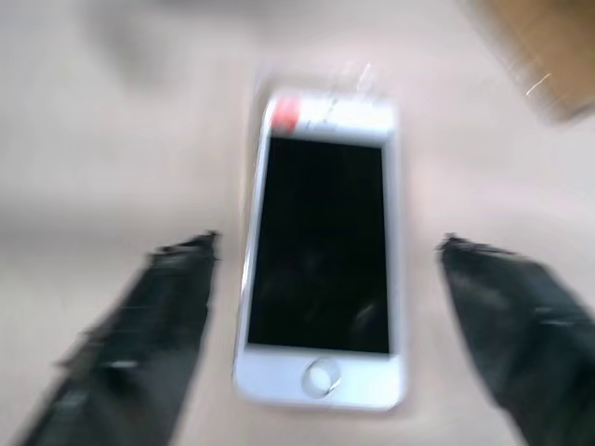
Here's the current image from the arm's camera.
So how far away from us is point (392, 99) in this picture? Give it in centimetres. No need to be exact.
Maybe 18 centimetres.
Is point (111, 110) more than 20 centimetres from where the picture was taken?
No.
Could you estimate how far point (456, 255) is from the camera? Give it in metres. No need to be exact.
Maybe 0.09 metres.
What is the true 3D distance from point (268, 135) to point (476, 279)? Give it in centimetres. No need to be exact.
11 centimetres
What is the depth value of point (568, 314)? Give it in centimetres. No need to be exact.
That's 6 centimetres.
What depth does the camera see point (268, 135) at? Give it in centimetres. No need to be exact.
16 centimetres or so.
